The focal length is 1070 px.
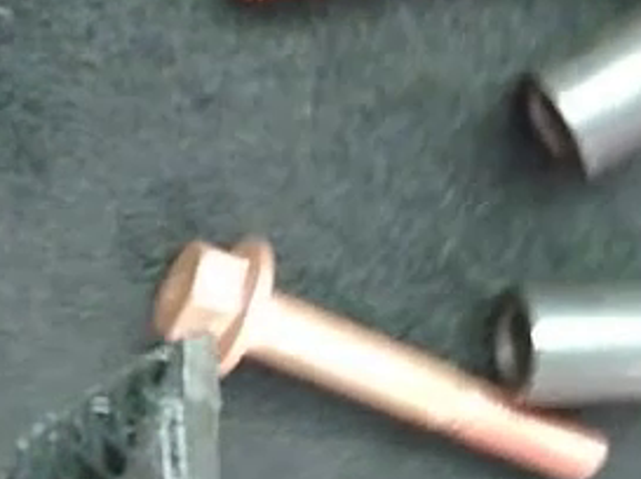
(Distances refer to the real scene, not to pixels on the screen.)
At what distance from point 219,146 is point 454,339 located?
4.6 centimetres

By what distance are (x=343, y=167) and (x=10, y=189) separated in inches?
1.79

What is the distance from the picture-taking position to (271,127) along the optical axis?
0.479ft

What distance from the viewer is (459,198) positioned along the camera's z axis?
0.503 ft

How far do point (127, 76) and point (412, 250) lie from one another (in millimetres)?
47

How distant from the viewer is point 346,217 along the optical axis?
0.151 meters

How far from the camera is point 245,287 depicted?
0.138m

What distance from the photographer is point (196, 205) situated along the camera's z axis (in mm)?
147

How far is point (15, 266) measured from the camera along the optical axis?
0.145 m

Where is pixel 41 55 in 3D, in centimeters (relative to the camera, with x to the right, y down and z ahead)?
(-3.6, -2.4, 13.8)

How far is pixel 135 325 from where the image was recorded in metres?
0.150

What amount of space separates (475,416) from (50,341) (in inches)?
2.43

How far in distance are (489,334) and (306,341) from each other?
0.031 m

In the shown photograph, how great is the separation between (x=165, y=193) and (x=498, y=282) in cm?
5.1

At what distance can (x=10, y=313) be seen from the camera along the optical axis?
0.480ft

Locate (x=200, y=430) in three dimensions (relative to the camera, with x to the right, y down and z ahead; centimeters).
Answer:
(-1.4, 2.2, 12.1)

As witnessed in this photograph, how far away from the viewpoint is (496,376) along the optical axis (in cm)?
16.0

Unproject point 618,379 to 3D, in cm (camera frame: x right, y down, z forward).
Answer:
(4.1, 1.9, 14.9)
